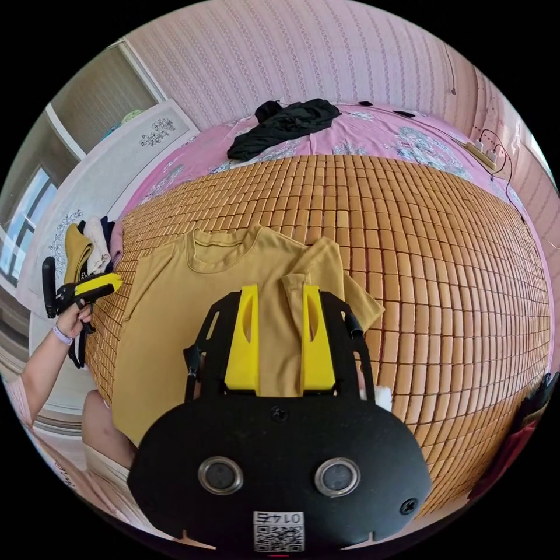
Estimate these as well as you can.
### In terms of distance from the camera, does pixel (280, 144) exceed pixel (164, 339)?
yep

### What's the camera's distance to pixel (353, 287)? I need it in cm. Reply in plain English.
Estimated at 21 cm.

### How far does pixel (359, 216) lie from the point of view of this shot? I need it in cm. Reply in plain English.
Maybe 25 cm.

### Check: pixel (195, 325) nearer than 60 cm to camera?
yep

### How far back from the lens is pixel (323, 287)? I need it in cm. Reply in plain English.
The camera is 22 cm from pixel (323, 287).

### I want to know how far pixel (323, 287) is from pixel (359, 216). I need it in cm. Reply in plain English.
It comes to 14 cm.

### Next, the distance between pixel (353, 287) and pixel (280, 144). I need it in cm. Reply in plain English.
About 53 cm, straight-line.

